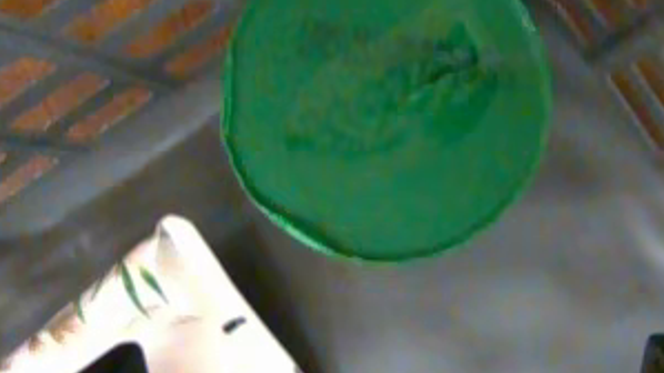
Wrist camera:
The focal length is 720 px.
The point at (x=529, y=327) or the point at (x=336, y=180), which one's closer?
The point at (x=336, y=180)

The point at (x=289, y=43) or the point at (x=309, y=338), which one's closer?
The point at (x=289, y=43)

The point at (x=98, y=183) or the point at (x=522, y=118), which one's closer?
The point at (x=522, y=118)

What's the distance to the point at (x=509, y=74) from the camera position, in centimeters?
13.6 cm

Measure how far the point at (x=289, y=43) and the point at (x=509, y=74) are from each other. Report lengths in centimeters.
4.4 cm

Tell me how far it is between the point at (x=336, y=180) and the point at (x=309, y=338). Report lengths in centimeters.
10.0 cm

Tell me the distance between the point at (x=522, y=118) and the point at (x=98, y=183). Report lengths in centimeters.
15.4 cm

